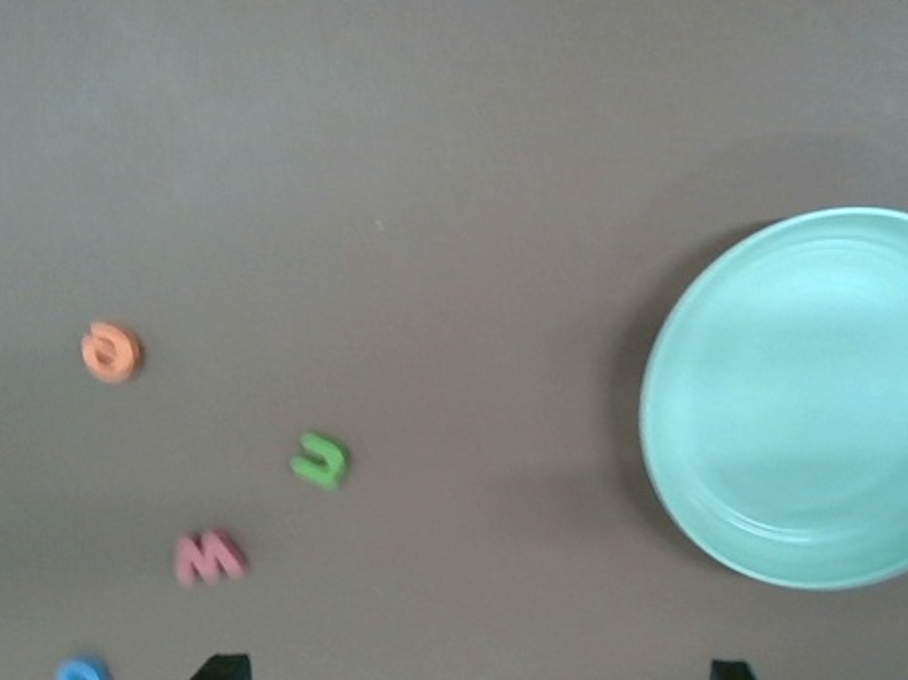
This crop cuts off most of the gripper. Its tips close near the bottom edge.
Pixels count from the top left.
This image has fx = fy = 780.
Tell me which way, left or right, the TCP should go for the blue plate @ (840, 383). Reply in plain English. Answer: Right, judging by the image.
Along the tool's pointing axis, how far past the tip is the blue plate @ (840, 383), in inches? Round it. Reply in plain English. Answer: It's 10 inches.
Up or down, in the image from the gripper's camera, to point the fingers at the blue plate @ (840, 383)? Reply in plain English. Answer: Up, in the image.
